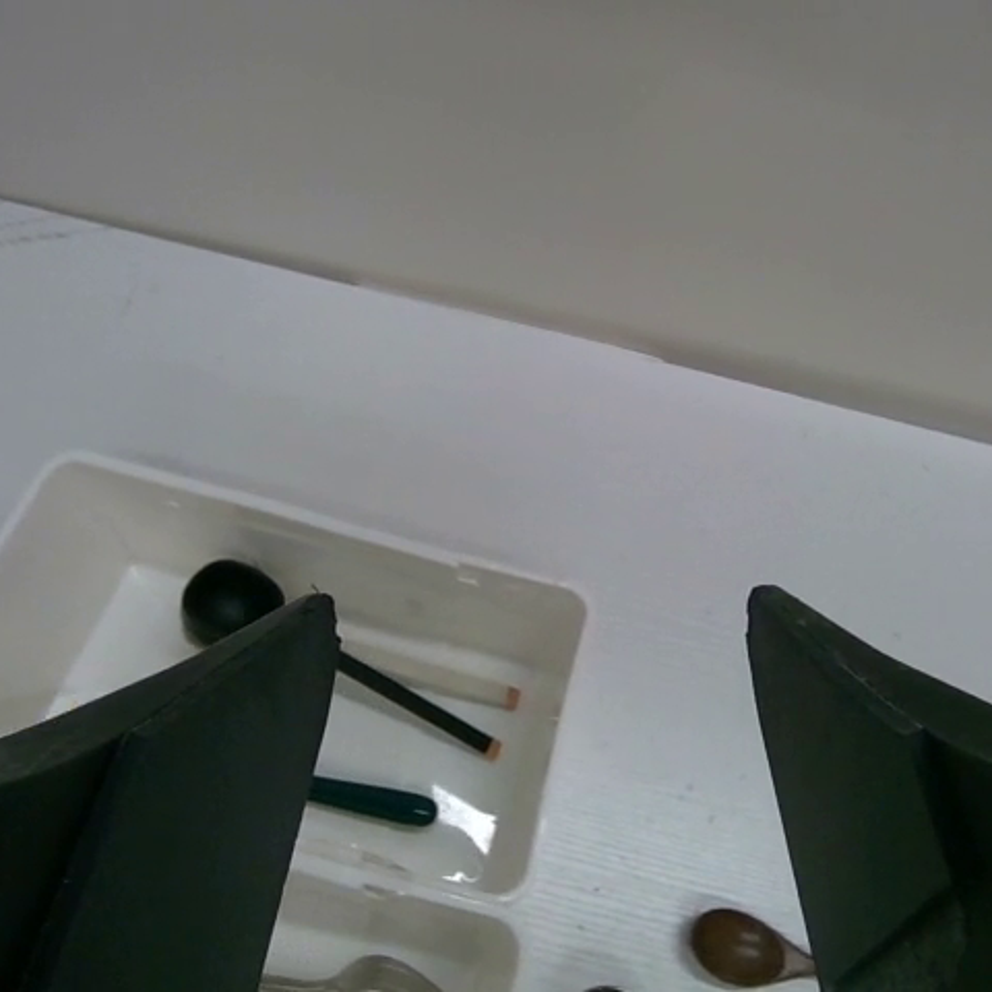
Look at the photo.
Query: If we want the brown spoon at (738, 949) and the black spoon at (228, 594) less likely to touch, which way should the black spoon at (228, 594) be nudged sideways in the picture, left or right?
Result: left
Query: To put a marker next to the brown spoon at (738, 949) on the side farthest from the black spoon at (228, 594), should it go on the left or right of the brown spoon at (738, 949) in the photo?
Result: right
